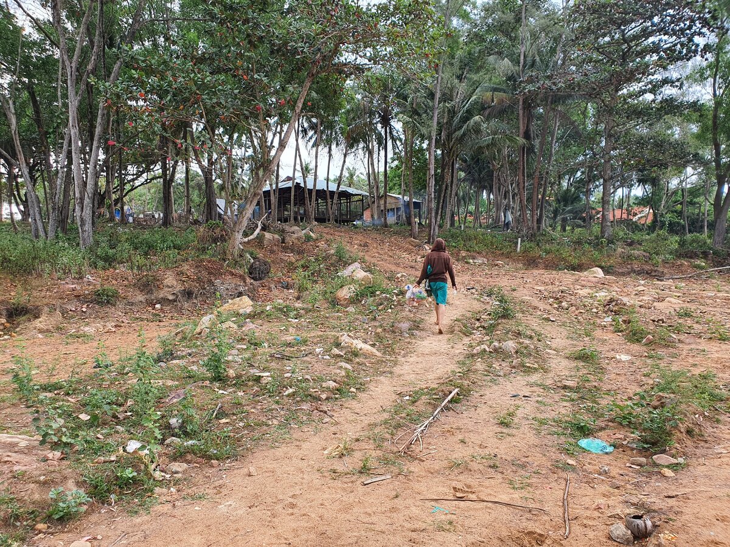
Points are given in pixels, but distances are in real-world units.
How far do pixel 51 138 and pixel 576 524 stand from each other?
23.2 meters

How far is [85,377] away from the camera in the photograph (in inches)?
178

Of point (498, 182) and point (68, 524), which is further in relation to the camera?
point (498, 182)

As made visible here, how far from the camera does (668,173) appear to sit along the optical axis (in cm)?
2797

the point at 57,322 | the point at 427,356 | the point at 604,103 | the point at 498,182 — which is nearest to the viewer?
the point at 427,356

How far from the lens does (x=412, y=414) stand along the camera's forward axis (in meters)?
3.96

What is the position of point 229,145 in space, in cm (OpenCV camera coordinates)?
(-343, -325, 1055)

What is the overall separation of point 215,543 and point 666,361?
553 centimetres

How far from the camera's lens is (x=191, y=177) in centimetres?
3053

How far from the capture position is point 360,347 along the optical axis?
19.1 feet

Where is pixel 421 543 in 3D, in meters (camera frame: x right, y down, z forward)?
(0.30, 1.43, 2.21)

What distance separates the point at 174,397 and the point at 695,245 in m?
20.2

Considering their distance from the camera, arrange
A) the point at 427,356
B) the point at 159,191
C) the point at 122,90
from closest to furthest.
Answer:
the point at 427,356 → the point at 122,90 → the point at 159,191

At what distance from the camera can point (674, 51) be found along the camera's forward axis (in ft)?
49.5

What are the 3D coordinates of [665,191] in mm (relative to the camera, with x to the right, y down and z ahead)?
(25149, -6891, 34812)

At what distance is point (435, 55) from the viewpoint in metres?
10.1

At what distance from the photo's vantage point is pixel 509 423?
371 centimetres

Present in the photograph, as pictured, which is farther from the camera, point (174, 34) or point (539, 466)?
point (174, 34)

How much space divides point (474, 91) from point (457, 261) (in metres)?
8.65

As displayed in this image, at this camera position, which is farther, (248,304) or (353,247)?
(353,247)

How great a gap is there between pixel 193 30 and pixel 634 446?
49.0 feet

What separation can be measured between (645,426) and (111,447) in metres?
4.11

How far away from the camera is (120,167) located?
701 inches
